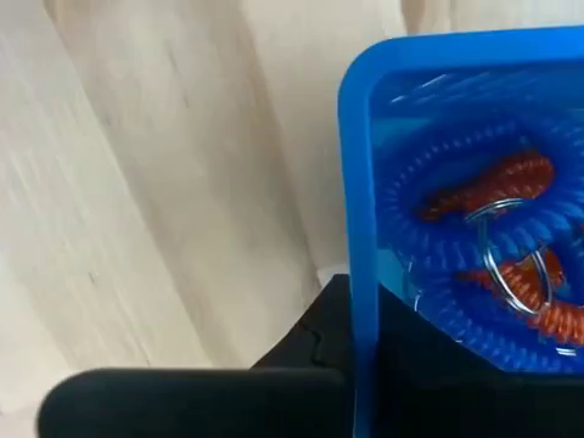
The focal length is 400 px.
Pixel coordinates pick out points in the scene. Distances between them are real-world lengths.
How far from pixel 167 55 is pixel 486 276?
109 mm

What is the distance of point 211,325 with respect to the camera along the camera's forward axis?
13.7cm

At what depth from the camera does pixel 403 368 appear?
60mm

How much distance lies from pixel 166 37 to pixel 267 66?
0.029m

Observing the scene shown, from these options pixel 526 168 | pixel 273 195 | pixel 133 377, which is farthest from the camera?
pixel 273 195

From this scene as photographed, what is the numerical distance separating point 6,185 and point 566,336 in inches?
6.62

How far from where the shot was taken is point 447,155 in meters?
0.104

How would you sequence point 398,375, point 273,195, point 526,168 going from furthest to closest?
1. point 273,195
2. point 526,168
3. point 398,375

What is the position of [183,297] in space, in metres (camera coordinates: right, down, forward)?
(-0.036, 0.026, 0.134)

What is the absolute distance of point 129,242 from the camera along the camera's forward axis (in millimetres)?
129

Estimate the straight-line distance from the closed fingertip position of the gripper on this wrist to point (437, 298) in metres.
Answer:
0.023

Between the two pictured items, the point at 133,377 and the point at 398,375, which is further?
the point at 398,375

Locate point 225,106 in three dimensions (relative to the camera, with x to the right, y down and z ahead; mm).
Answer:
(-19, -33, 116)

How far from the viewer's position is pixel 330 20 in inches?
4.29

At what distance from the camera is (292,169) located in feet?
0.398

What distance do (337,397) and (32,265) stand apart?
13.1 cm

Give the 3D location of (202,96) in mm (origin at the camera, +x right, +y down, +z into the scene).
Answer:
(-25, -35, 116)

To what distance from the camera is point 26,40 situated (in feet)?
0.370

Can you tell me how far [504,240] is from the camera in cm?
9.3

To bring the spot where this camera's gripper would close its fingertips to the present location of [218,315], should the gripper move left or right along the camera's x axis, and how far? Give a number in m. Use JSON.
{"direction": "left", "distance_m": 0.043}

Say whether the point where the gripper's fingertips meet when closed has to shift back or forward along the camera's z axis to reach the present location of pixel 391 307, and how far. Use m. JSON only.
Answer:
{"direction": "back", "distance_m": 0.027}

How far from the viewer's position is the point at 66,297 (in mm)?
135

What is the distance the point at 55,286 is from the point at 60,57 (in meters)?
0.071

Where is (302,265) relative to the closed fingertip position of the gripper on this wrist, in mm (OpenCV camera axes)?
(-15, -4, 22)

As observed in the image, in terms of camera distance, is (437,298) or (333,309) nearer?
(333,309)

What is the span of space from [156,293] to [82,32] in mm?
80

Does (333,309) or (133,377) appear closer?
(133,377)
